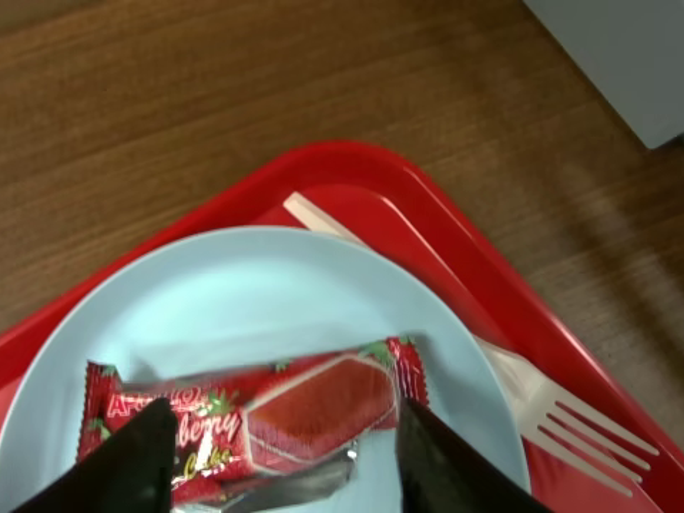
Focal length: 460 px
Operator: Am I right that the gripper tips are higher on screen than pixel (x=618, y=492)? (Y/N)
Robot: Y
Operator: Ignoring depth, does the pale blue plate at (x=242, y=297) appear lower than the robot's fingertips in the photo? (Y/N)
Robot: N
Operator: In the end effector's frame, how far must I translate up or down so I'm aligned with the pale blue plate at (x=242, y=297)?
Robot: down: 3.1 centimeters
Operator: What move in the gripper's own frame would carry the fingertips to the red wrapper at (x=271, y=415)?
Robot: left: 0.6 centimeters, then down: 5.4 centimeters, then forward: 5.5 centimeters
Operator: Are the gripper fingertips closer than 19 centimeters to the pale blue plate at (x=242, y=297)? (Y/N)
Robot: Y
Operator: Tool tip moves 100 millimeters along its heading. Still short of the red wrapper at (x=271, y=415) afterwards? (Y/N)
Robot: N
